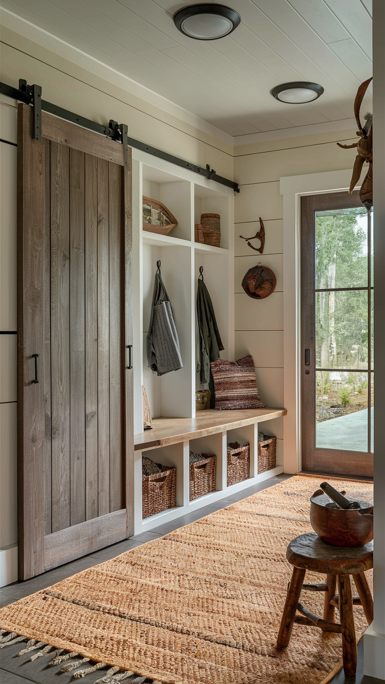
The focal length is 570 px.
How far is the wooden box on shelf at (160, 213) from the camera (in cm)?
410.9
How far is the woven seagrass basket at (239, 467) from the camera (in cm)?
439.8
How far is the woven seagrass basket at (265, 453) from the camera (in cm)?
475.4
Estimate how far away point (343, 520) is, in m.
1.910
